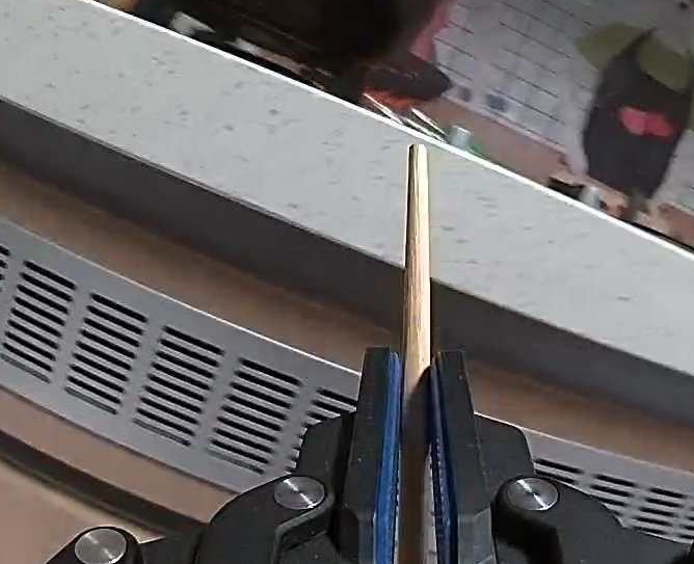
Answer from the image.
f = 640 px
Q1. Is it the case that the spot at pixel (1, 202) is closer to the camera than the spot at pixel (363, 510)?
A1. No.

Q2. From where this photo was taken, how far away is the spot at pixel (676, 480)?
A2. 11.9 inches.

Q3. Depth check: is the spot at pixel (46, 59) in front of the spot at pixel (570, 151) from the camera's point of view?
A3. Yes.

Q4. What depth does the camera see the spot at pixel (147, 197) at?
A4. 10.5 inches.

